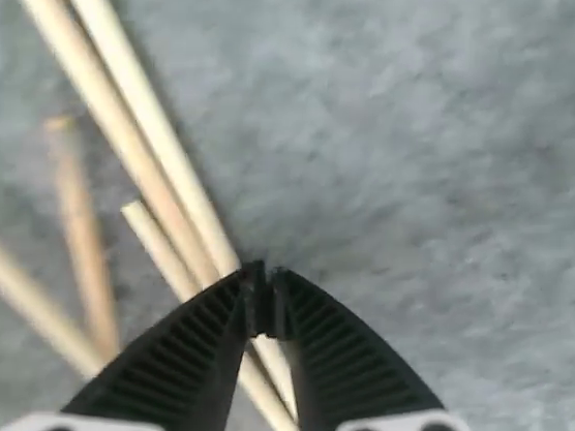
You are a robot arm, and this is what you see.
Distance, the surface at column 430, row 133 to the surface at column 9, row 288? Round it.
11cm.
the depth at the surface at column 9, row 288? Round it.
12cm.
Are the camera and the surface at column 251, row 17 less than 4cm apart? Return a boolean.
False
